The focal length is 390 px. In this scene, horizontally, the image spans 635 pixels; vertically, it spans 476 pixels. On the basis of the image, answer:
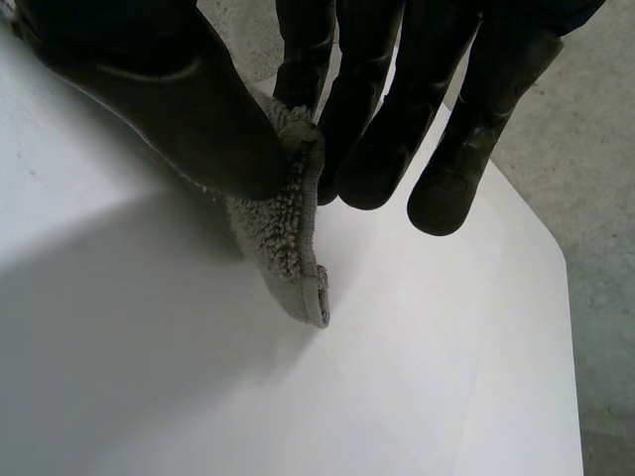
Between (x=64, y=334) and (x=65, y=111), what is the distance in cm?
9.5

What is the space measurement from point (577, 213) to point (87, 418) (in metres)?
0.676

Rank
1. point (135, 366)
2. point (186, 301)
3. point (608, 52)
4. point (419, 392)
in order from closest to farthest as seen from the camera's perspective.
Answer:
point (135, 366) < point (186, 301) < point (419, 392) < point (608, 52)

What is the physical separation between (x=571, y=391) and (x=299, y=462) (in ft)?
1.070

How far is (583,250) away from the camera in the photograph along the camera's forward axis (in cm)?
60.8

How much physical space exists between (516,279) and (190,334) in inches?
13.94

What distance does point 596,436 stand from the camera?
0.722 meters

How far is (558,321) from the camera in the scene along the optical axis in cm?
41.8

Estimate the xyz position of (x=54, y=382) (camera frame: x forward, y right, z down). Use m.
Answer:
(0.113, -0.076, 0.043)

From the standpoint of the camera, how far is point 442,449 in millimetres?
199

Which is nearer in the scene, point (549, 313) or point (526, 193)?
point (549, 313)

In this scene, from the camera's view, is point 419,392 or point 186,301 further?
point 419,392

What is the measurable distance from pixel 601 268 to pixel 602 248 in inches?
1.36

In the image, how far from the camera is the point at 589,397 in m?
0.698

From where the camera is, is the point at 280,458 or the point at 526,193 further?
the point at 526,193

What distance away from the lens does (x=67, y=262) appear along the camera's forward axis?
13.2 centimetres

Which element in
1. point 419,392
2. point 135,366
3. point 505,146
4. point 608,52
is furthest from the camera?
point 505,146

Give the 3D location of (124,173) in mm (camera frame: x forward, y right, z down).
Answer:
(164, -80, -26)

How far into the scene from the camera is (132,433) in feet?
0.386

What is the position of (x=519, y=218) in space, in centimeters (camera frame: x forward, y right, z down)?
(53.8, 28.4, -2.2)

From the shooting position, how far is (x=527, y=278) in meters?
0.422

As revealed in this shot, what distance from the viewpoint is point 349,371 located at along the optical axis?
18.5 centimetres

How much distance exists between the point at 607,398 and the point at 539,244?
14.74 inches
